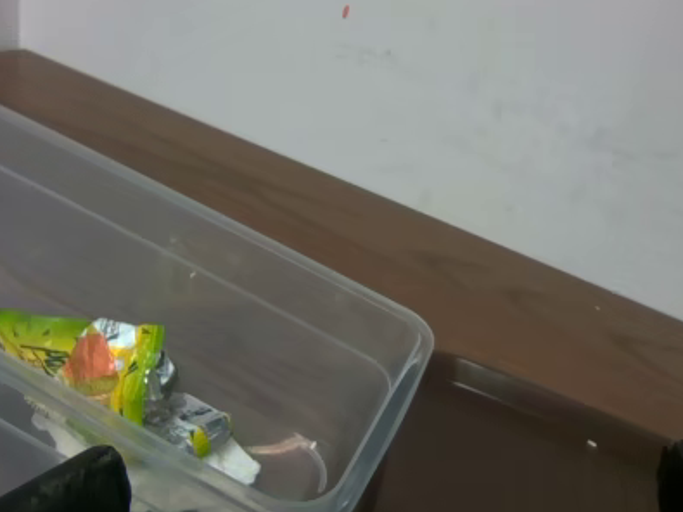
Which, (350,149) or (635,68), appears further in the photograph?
(350,149)

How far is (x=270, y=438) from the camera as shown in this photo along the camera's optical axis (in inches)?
12.00

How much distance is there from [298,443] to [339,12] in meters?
0.432

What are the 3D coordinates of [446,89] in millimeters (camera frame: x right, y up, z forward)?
(107, 168, 564)

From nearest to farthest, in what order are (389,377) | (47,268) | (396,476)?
(389,377) < (396,476) < (47,268)

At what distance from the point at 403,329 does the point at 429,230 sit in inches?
13.22

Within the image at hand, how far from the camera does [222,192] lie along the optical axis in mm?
531

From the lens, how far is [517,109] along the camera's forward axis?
550mm

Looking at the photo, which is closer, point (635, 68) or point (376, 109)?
point (635, 68)

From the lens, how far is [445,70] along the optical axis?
21.94 inches

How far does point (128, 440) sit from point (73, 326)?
0.170 metres

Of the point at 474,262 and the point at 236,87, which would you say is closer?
the point at 474,262

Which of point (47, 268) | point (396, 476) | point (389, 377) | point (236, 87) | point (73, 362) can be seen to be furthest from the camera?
point (236, 87)

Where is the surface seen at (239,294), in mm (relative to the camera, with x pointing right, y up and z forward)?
(-53, -21, 304)

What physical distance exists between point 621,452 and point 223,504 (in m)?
0.311

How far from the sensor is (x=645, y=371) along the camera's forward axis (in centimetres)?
47.3

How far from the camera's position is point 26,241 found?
0.360 m

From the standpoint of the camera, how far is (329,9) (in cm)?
57.0

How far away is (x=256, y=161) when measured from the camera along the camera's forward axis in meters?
0.614

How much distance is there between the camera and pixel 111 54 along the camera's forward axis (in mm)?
664

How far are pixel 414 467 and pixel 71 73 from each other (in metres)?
0.600

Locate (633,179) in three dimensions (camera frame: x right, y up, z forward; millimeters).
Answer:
(294, 78, 542)

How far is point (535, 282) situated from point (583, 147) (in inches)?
5.64
